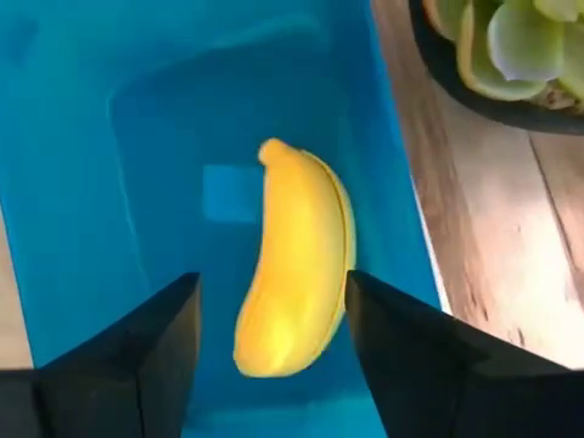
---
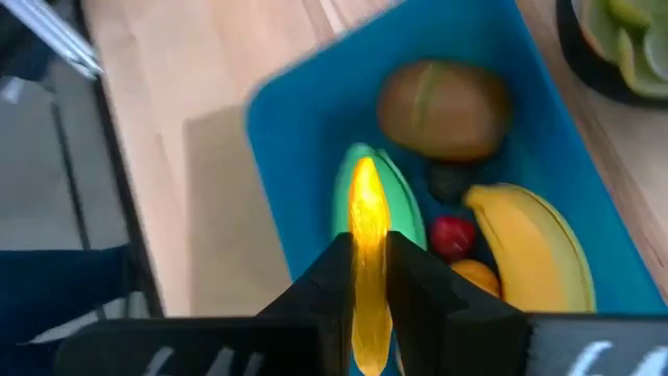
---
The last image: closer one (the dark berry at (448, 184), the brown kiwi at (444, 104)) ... the brown kiwi
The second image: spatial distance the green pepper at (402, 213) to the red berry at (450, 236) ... 3 centimeters
